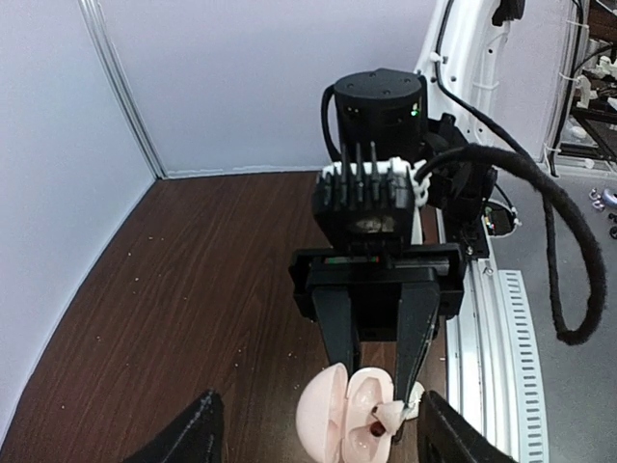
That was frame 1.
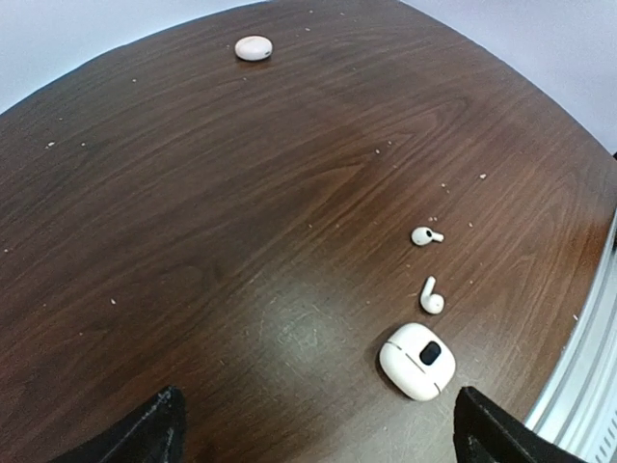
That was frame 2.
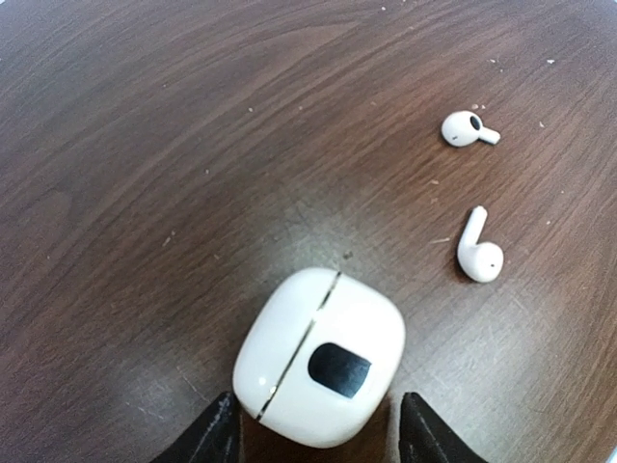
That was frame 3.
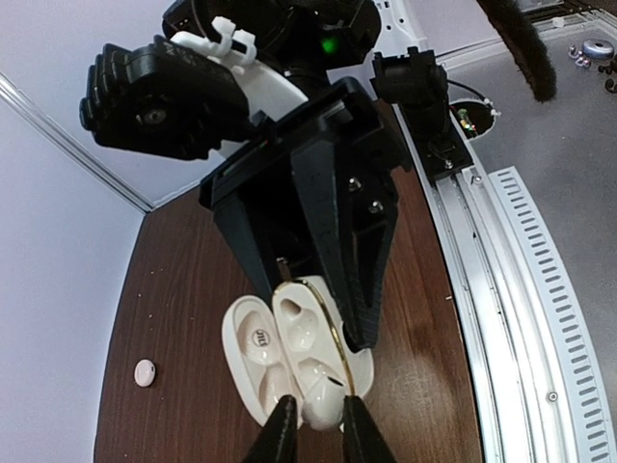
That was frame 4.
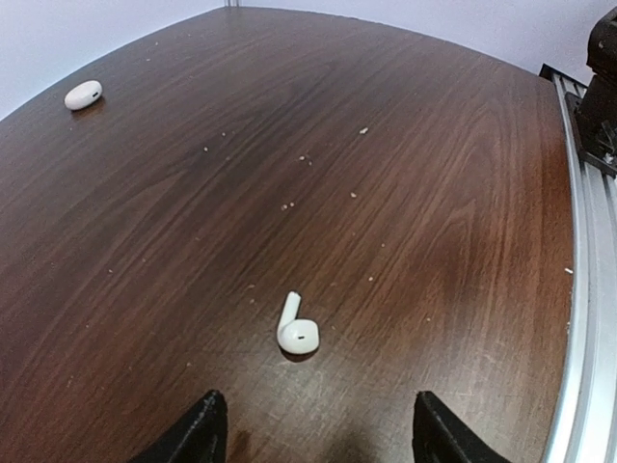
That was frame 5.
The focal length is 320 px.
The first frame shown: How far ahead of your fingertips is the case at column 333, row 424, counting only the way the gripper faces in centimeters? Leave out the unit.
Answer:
1.6
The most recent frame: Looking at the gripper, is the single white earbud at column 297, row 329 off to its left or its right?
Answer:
left
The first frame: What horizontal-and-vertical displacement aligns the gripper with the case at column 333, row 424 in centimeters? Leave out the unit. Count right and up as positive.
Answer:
0.6, -3.3
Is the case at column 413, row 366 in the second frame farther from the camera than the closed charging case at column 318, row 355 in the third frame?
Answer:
yes
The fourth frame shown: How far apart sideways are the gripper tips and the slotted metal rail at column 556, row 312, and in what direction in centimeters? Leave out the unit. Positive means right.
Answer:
23.9
